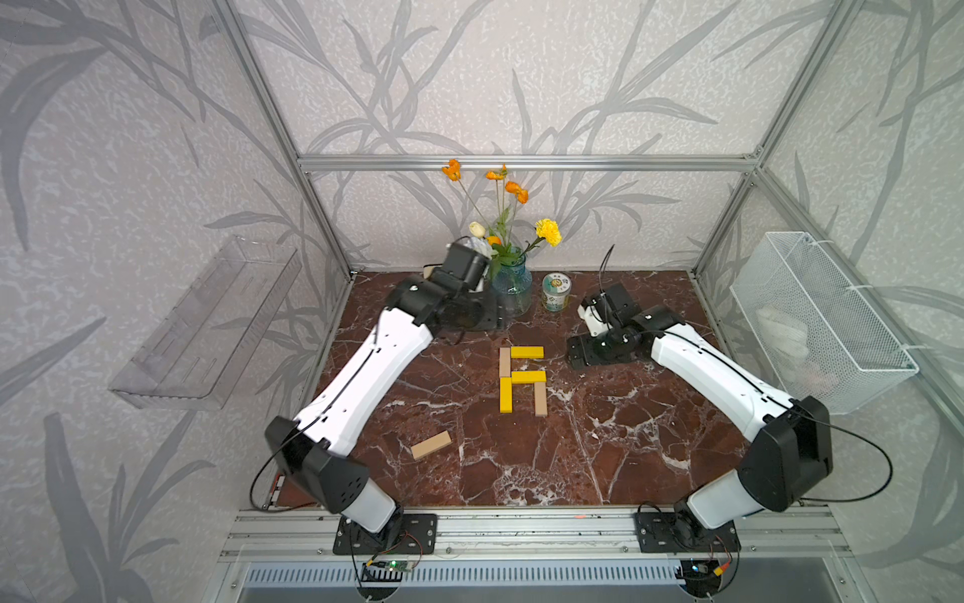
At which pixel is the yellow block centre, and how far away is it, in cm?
(519, 376), 97.7 cm
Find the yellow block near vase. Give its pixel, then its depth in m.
(515, 353), 1.032 m
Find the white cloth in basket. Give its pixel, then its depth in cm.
(788, 336), 77.6 cm
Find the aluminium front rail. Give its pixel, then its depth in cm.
(540, 532), 76.6 cm
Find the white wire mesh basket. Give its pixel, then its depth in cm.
(808, 329), 77.8 cm
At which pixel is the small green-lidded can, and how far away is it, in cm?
(556, 286), 107.9 cm
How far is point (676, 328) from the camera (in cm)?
57.1
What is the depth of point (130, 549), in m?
0.56
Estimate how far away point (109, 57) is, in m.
0.53
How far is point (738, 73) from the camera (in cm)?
82.5
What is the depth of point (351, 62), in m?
0.80
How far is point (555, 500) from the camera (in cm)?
79.5
